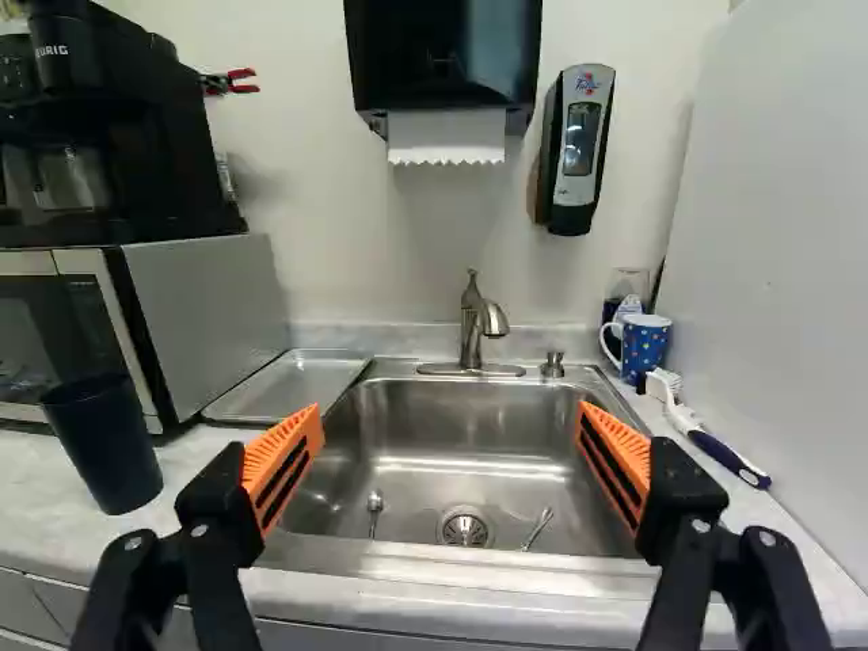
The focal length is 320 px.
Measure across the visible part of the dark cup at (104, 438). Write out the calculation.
Actual size: about 17.7 cm
Opposite edges: (81, 380), (132, 508)
Size in pixels = sqrt((132 - 81)^2 + (508 - 380)^2) = 138 px
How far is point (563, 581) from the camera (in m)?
0.324
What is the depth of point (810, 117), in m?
0.371
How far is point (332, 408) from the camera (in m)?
0.623
